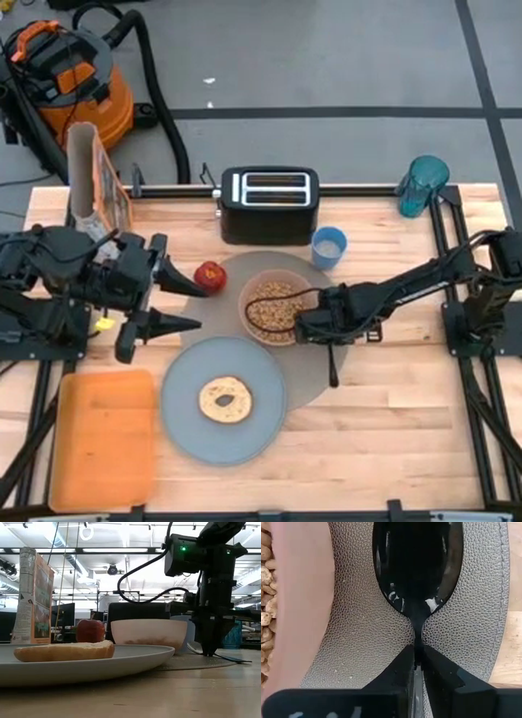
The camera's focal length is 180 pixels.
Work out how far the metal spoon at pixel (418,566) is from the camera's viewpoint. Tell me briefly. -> Depth: 9.8 cm.
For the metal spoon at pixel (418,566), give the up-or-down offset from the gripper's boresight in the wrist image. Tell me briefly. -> Nudge it 5.0 cm up.
